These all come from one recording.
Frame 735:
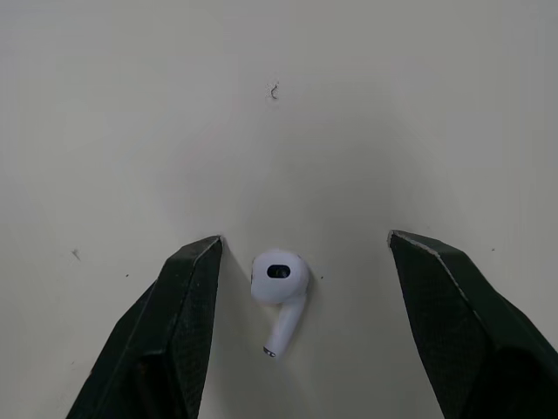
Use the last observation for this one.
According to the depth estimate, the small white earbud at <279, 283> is 10.3 centimetres from the camera.
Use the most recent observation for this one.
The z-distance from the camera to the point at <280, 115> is 11.2 centimetres.
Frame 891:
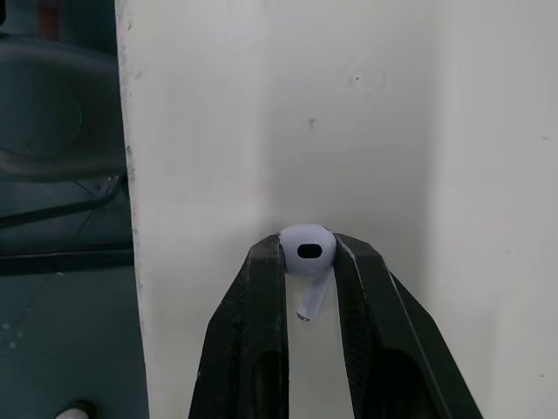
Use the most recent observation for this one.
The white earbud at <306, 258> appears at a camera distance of 9.6 centimetres.
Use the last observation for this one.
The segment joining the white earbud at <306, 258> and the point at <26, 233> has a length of 92.0 centimetres.
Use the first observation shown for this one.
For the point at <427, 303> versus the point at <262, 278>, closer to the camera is the point at <427, 303>.
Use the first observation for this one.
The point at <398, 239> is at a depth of 10.2 centimetres.
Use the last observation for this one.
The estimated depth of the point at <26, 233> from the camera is 78.9 centimetres.
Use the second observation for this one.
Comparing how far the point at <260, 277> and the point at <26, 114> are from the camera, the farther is the point at <26, 114>.
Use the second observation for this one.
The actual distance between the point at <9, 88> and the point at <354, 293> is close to 22.7 centimetres.
